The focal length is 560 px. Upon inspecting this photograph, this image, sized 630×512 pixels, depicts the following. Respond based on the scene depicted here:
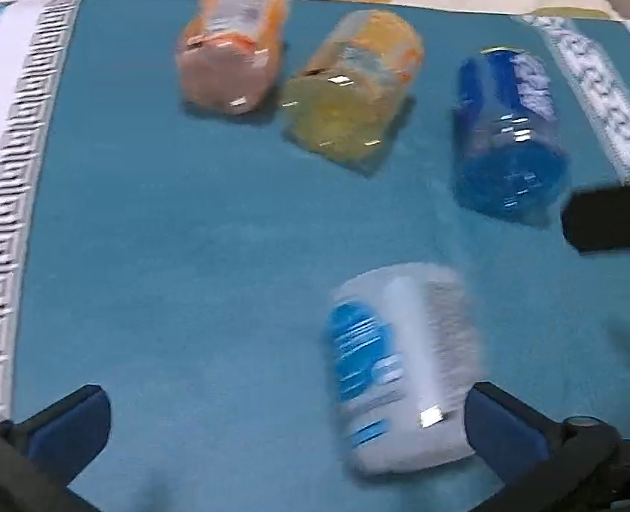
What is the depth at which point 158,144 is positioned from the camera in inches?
12.14

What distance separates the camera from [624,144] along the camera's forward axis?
0.384 m

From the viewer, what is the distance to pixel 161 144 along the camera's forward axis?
0.309m

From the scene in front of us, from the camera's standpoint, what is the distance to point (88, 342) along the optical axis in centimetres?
24.3

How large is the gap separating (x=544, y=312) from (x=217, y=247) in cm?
18.3

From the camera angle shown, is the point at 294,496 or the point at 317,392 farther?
the point at 317,392

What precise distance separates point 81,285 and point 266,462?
124 mm

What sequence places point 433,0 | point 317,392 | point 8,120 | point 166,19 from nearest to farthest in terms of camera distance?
1. point 317,392
2. point 8,120
3. point 166,19
4. point 433,0

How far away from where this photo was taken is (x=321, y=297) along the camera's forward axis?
27.6cm

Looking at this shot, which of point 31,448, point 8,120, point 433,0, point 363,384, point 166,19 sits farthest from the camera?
point 433,0

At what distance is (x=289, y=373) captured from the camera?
0.253 m

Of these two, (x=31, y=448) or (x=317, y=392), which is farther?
(x=317, y=392)

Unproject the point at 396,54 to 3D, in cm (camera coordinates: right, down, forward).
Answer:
(4.7, -11.5, 30.0)

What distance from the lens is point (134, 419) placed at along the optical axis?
0.753 ft

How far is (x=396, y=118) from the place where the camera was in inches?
13.70

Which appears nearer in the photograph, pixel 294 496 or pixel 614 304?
pixel 294 496

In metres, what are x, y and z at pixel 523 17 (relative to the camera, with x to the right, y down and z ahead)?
(0.198, -0.224, 0.464)

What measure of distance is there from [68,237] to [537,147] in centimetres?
25.2

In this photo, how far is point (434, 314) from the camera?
8.54 inches

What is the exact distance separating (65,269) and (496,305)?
0.745 ft

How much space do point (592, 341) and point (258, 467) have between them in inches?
7.81

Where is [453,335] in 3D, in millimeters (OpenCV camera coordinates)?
(55, 32, 216)

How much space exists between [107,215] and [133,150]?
4.7cm
